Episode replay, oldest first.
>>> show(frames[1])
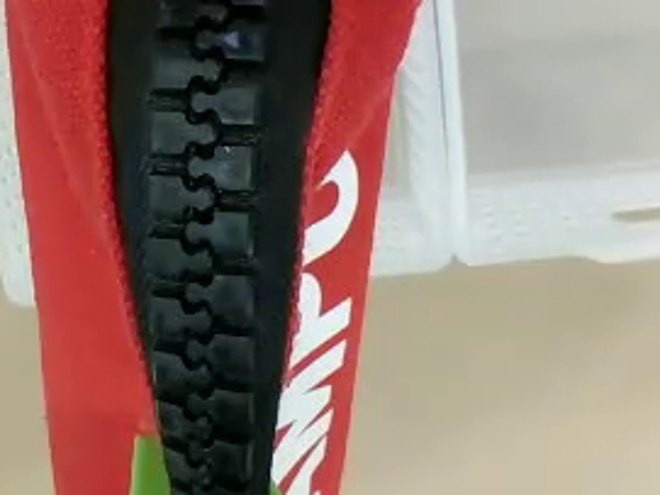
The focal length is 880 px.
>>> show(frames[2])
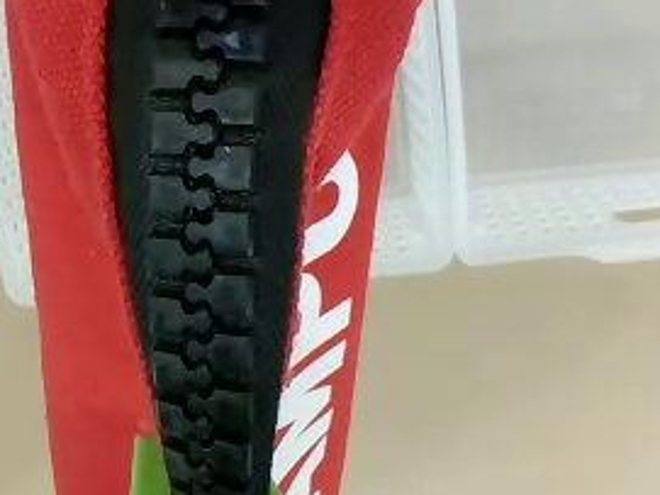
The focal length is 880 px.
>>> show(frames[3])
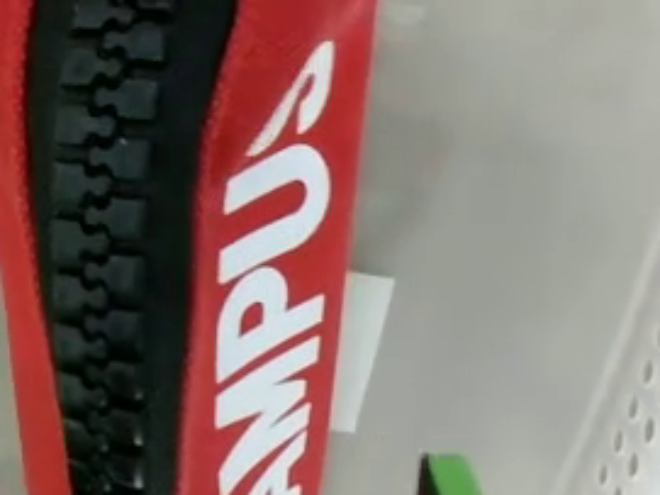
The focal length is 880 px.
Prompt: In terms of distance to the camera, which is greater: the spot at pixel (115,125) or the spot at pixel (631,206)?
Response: The spot at pixel (631,206).

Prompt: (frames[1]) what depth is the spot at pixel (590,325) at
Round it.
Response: 19 inches.

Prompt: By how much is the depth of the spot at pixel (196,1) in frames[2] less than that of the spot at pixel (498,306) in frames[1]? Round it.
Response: 15 inches.

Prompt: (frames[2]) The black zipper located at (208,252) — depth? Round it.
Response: 4 inches.

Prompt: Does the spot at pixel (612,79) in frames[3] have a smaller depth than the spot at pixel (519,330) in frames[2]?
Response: Yes.

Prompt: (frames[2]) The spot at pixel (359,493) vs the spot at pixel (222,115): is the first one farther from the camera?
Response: Yes.

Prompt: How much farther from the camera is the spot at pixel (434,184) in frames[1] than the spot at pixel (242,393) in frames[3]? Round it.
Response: 8 inches.

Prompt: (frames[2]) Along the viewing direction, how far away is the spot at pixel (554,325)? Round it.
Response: 19 inches.

